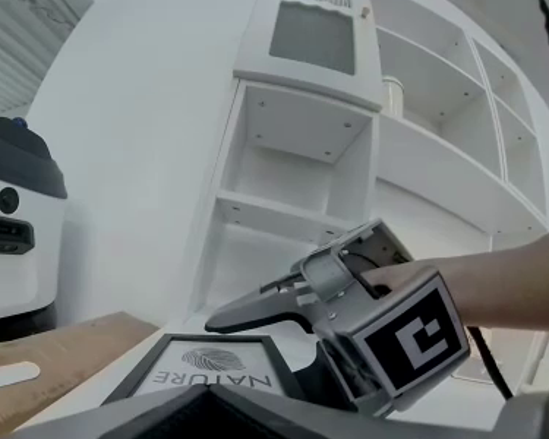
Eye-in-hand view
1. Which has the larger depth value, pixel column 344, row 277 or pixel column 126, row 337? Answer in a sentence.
As for pixel column 344, row 277 and pixel column 126, row 337, the farther away is pixel column 126, row 337.
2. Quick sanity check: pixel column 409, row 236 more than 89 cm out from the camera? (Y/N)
N
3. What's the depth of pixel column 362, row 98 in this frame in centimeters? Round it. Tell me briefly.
The depth of pixel column 362, row 98 is 44 cm.
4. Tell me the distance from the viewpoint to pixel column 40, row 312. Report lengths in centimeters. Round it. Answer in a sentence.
The estimated depth of pixel column 40, row 312 from the camera is 30 cm.
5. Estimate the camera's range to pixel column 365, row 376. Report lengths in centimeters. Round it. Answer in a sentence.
Along the camera's viewing axis, pixel column 365, row 376 is 11 cm out.
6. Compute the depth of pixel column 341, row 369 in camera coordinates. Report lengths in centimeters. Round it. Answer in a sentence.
The distance between the lens and pixel column 341, row 369 is 13 cm.
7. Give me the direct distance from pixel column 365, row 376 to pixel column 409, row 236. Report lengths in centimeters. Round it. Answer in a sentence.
Measured point to point, pixel column 365, row 376 and pixel column 409, row 236 are 68 cm apart.
